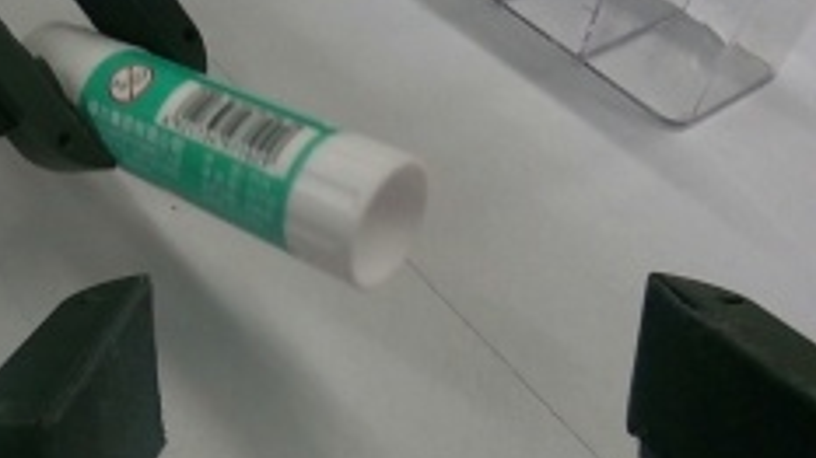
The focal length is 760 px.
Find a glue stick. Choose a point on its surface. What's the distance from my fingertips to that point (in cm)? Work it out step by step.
Where the fingertips would meet: at (388, 326), depth ≈ 11.2 cm
Glue stick: at (316, 187), depth ≈ 12.9 cm
Forward = object depth - fingertip depth = 12.9 - 11.2 = 1.7 cm
Right of the fingertips ≈ -1.1 cm
Down from the fingertips ≈ -2.3 cm
Straight-line distance = sqrt(forward^2 + right^2 + down^2) = sqrt(1.7^2 + (-1.1)^2 + (-2.3)^2) = 3.1 cm
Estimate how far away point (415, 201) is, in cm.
13.6
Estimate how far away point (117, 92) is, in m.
0.152
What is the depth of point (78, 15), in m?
0.269
